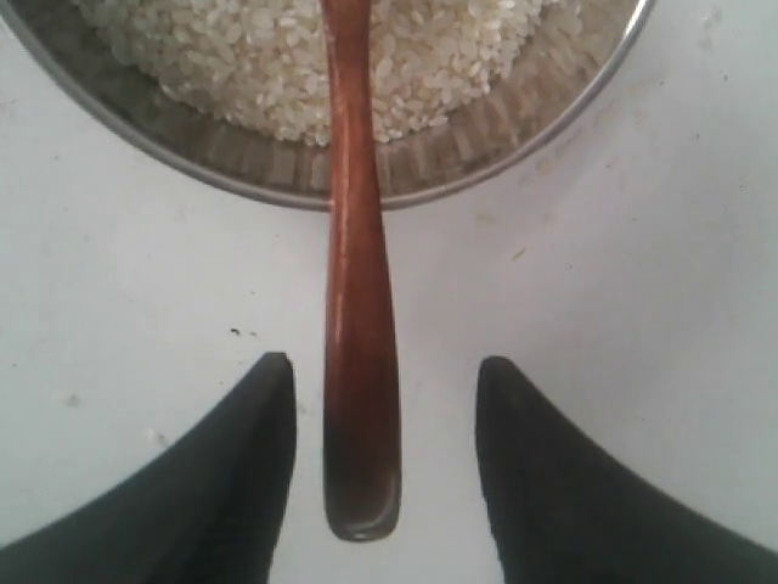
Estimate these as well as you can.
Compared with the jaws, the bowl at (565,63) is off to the right.
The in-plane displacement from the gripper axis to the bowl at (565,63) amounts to 4.1 cm to the right and 6.7 cm up.
